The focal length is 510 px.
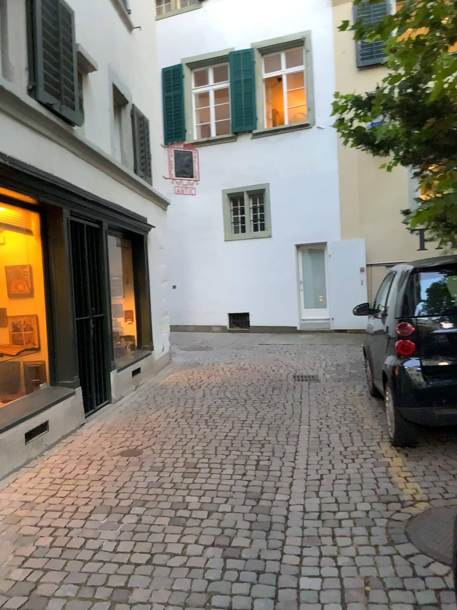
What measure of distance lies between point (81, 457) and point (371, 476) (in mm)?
2232

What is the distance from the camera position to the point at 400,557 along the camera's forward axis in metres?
2.51

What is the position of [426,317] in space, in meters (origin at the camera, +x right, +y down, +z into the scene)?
(1.53, 0.14, 3.92)

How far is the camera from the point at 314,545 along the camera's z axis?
269cm

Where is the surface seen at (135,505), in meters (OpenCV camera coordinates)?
(-0.58, 1.30, 3.20)

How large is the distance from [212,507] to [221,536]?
13.9 inches

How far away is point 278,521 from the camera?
117 inches

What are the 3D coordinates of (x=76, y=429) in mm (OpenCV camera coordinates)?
(-1441, 1243, 4848)

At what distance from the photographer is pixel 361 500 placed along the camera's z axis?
319 centimetres

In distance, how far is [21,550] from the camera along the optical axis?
2670mm

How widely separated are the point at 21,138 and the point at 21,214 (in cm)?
66

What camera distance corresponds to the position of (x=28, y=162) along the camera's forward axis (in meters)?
4.13

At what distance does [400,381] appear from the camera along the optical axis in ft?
12.9

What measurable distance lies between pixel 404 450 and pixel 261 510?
1.51 metres

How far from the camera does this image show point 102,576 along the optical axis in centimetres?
244

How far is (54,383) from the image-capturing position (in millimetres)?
4930
